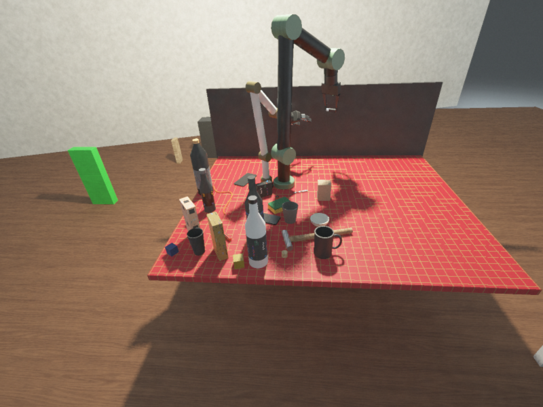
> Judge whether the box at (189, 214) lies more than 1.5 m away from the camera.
No.
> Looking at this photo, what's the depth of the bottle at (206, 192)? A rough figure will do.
1.4 m from the camera.
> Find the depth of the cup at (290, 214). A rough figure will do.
Close to 1.3 m.
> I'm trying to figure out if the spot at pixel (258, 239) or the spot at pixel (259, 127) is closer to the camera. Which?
The spot at pixel (258, 239) is closer.
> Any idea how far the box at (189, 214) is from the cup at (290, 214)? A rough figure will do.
I'd say 0.4 m.
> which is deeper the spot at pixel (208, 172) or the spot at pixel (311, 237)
The spot at pixel (208, 172) is further away.
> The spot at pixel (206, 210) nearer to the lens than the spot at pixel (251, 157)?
Yes.
